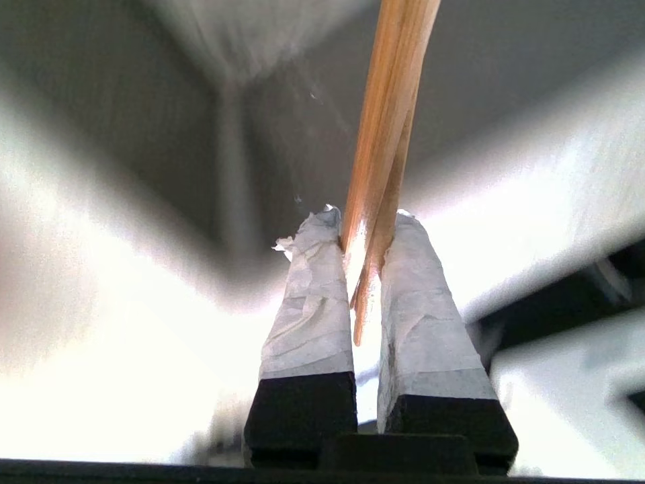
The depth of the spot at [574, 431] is 0.327 metres.
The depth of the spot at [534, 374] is 0.389 metres.
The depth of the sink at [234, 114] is 0.334 metres.
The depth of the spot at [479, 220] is 0.236 metres.
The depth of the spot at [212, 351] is 0.245 metres.
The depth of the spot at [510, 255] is 0.251 metres.
